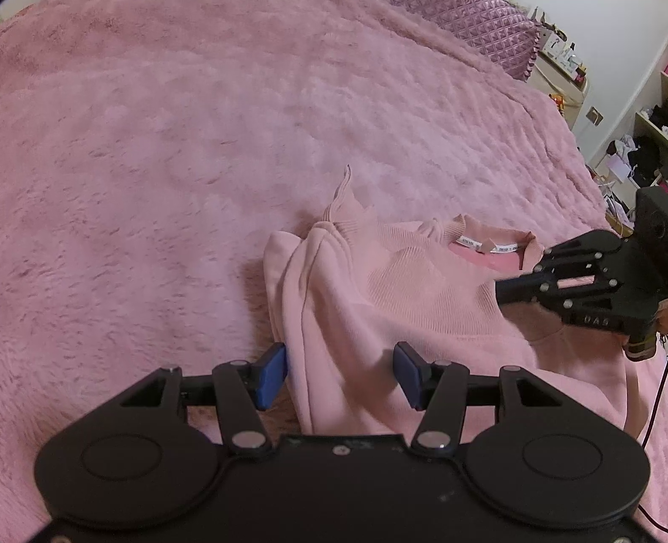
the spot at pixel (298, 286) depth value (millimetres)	157
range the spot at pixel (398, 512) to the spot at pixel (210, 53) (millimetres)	673
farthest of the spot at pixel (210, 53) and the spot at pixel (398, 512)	spot at pixel (210, 53)
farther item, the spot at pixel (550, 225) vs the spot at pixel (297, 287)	spot at pixel (550, 225)
